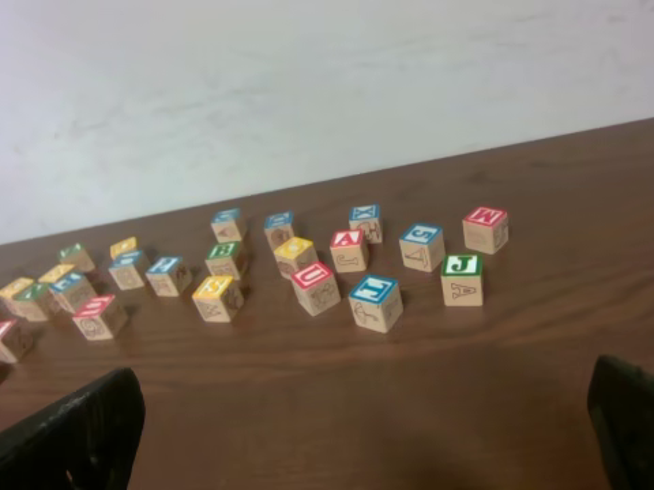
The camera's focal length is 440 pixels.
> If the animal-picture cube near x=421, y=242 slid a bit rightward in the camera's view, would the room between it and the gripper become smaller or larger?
larger
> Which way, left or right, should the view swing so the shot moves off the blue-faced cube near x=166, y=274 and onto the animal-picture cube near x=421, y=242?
right
